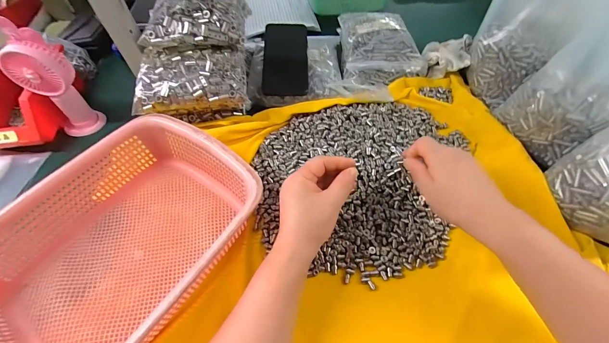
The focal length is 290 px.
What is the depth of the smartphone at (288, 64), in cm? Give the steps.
Opposite edges: (286, 23), (284, 96)
Actual size parallel to the image plane ≈ 12.8 cm
Size in the image = sqrt((286 - 284)^2 + (96 - 23)^2) = 73 px
Distance = focal length * actual size / size in the image = 290 * 12.8 / 73 = 50.8 cm
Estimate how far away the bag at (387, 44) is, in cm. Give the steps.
Opposite edges: (342, 63), (425, 63)
Actual size parallel to the image plane ≈ 16.2 cm
Size in the image = 425 - 342 = 83 px
Distance = focal length * actual size / size in the image = 290 * 16.2 / 83 = 56.6 cm
